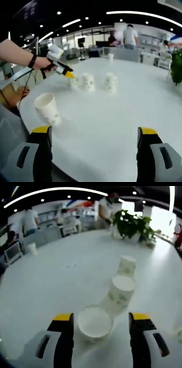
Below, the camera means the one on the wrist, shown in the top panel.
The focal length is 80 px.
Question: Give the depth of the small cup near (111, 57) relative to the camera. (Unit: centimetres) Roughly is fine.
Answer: 93

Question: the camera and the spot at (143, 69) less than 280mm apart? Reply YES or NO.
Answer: NO

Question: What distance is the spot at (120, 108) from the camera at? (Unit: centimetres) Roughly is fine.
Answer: 28

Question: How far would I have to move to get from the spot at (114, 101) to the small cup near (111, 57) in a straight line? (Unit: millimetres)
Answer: 780

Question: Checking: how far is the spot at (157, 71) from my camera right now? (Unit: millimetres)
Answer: 615

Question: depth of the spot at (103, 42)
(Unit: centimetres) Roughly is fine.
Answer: 447

